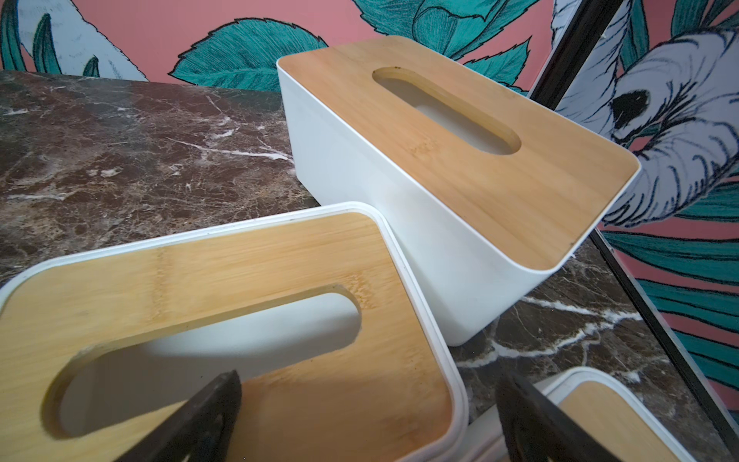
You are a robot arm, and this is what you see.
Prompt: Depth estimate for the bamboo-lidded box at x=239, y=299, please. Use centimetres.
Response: 11.9 cm

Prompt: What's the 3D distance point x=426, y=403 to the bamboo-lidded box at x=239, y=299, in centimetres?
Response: 9.0 cm

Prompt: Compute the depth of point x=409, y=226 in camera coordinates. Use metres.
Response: 0.141 m

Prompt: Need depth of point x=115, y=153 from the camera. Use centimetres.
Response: 25.5 cm

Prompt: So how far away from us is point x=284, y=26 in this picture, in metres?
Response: 0.325 m

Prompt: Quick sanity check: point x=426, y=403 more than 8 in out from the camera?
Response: no

